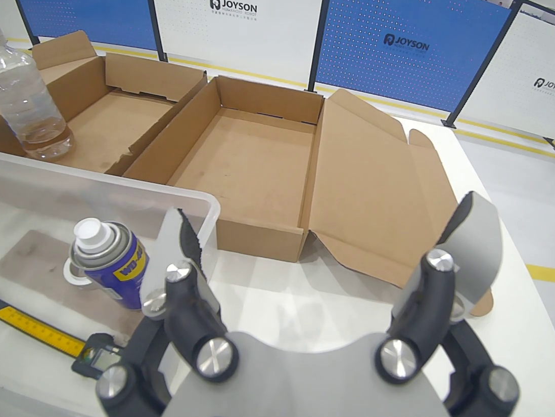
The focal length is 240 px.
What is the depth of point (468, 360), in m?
0.070
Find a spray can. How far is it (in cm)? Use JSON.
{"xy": [112, 262], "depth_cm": 17.2}
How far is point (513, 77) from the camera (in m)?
2.063
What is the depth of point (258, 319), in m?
0.250
